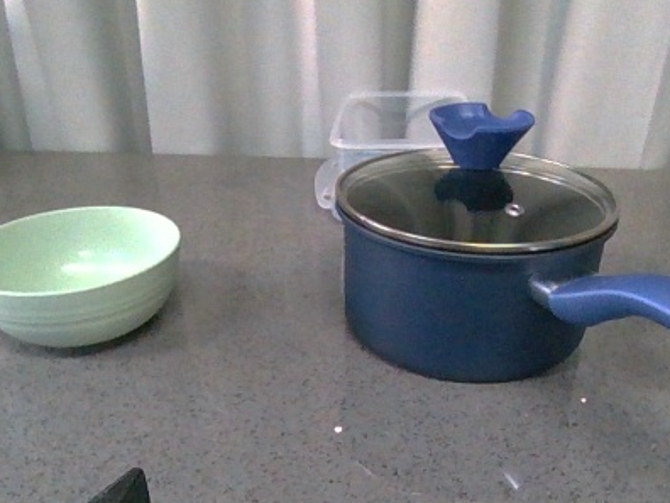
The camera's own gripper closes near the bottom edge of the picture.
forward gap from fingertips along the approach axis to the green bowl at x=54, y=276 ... 349 millimeters.
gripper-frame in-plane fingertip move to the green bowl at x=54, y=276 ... 220 millimeters to the left / 128 millimeters down.
